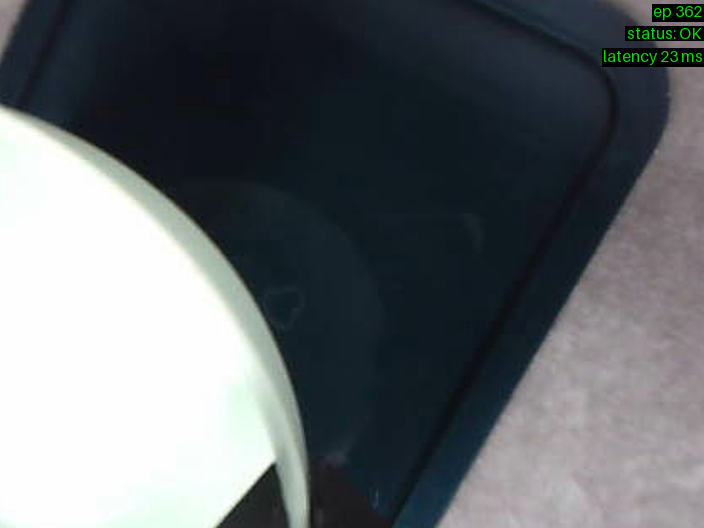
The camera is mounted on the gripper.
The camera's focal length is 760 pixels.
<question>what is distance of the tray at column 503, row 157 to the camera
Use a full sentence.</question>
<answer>The camera sees the tray at column 503, row 157 at a depth of 19.5 cm.</answer>
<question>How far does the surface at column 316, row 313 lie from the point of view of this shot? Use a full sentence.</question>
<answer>From the look of it, the surface at column 316, row 313 is 20.0 cm from the camera.</answer>
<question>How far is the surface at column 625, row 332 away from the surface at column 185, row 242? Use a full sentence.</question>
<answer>The real-world distance between the surface at column 625, row 332 and the surface at column 185, row 242 is approximately 13.4 cm.</answer>
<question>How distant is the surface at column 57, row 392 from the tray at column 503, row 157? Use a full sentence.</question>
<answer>The 3D distance between the tray at column 503, row 157 and the surface at column 57, row 392 comes to 11.9 cm.</answer>
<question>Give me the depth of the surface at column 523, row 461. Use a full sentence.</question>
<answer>Looking through the camera, the surface at column 523, row 461 is about 20.0 cm away.</answer>
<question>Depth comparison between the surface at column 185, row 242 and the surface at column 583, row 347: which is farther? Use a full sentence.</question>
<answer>Of the pair the surface at column 185, row 242 and the surface at column 583, row 347, the one farther out is the surface at column 583, row 347.</answer>
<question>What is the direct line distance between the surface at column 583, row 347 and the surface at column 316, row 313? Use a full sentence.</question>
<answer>As the crow flies, the surface at column 583, row 347 to the surface at column 316, row 313 is 6.9 cm.</answer>
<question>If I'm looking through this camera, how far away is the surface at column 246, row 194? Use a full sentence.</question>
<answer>The estimated depth of the surface at column 246, row 194 from the camera is 20.1 cm.</answer>
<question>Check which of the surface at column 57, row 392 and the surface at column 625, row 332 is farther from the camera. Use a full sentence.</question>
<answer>Depth comparison of the surface at column 57, row 392 and the surface at column 625, row 332: the farther is the surface at column 625, row 332.</answer>
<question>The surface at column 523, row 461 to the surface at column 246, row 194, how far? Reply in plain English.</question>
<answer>Straight-line distance, the surface at column 523, row 461 to the surface at column 246, row 194: 10.1 cm.</answer>
